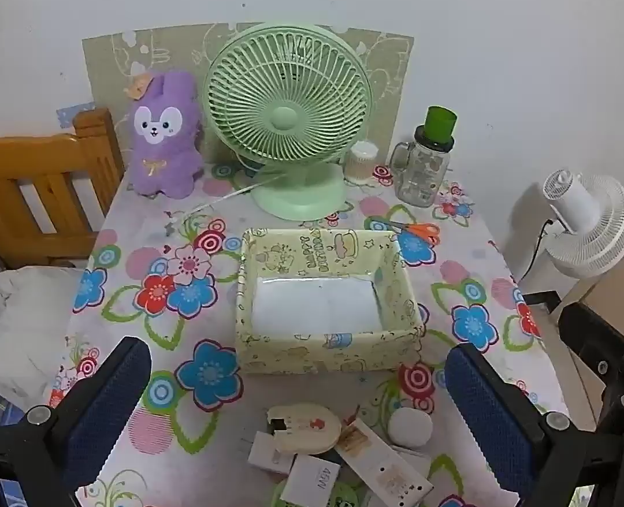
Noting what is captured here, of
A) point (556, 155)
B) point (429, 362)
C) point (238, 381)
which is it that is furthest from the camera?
point (556, 155)

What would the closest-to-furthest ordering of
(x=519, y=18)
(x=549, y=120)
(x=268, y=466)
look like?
(x=268, y=466) < (x=519, y=18) < (x=549, y=120)

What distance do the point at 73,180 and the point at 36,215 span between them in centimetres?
18.4

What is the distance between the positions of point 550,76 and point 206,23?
2.406 feet

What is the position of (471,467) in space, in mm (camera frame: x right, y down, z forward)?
(199, 264, 347)

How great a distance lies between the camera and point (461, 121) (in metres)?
0.689

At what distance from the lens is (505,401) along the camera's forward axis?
7.4 cm

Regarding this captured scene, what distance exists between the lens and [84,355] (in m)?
0.393

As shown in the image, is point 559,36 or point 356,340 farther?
point 559,36

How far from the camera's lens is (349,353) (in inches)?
14.83

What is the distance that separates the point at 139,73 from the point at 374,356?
0.600 meters

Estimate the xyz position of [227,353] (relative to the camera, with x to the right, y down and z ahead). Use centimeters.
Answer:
(-10.6, 12.7, 43.0)

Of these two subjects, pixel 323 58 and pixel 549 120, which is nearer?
pixel 323 58

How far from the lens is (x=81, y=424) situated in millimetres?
61

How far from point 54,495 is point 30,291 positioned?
65.5 cm

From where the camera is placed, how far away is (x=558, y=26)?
1.651ft

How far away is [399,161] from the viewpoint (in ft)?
2.104

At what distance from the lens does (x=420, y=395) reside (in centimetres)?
41.3

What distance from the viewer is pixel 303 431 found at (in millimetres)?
348

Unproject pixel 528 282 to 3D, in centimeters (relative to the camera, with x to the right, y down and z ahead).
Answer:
(92.1, 13.2, 130.8)

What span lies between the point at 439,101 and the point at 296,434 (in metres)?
0.651

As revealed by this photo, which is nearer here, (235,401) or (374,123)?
(235,401)

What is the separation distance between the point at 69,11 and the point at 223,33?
0.966 feet
